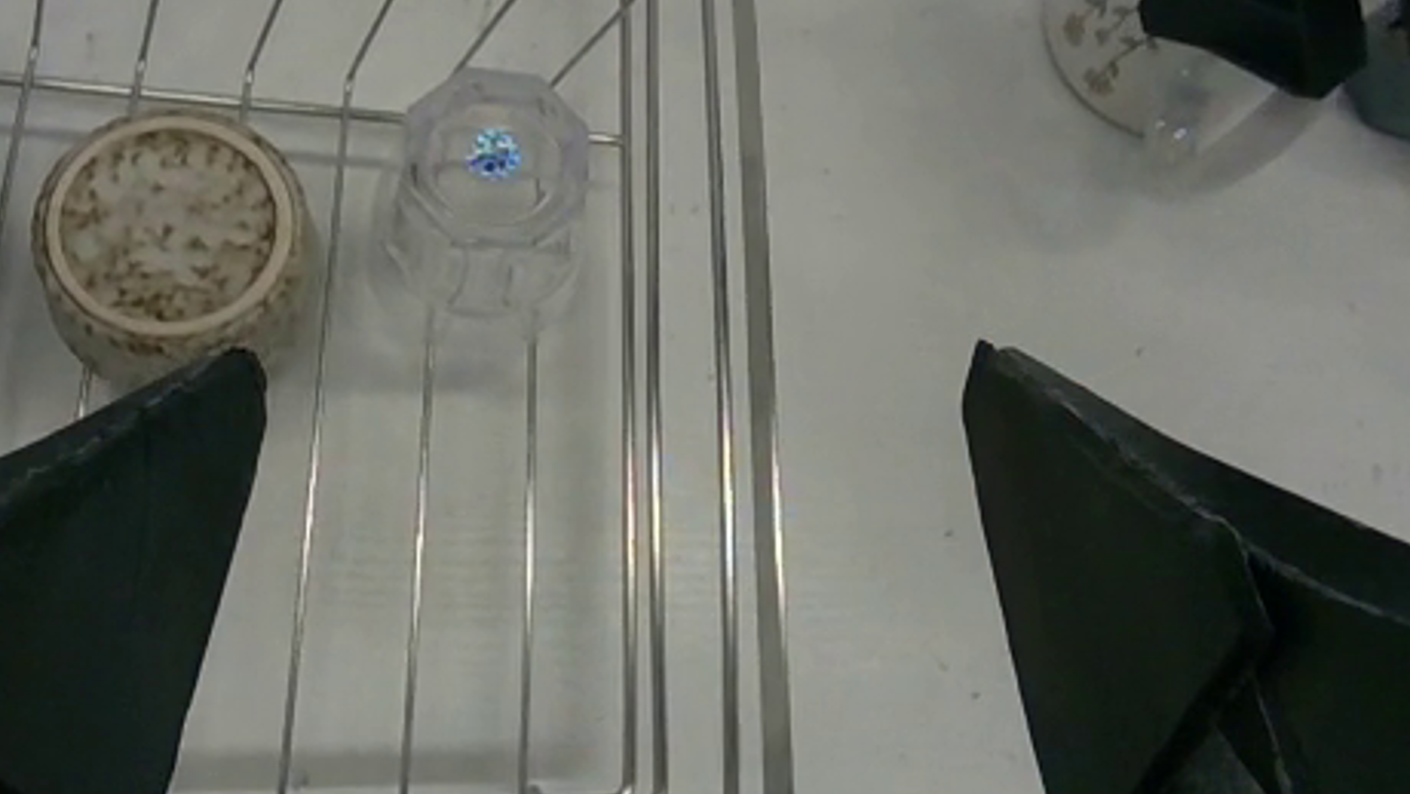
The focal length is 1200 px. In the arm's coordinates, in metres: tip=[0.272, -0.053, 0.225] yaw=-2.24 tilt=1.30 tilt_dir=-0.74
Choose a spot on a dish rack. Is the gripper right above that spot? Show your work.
Dish rack: at (488, 721)
Going straight down, the gripper lands at: (456, 649)
Offset right in the picture ≈ 0.011 m
Offset up in the picture ≈ -0.020 m
Picture right, in the arm's axes = (cos(yaw), sin(yaw)) = (cos(-2.24), sin(-2.24)) = (-0.620, -0.784)
Picture up, in the arm's axes = (-sin(yaw), cos(yaw)) = (0.784, -0.620)
Move = offset right × picture right + offset up × picture up = 0.011 × (-0.620, -0.784) + (-0.020) × (0.784, -0.620) = (-0.022, 0.004) m
New position = tip + move = (0.272, -0.053) + (-0.022, 0.004) = (0.250, -0.049) m
Distance to move = √((-0.022)² + 0.004²) = 0.022 m
Lined up (within 0.02 m)? 0.022 ≥ 0.02, so no
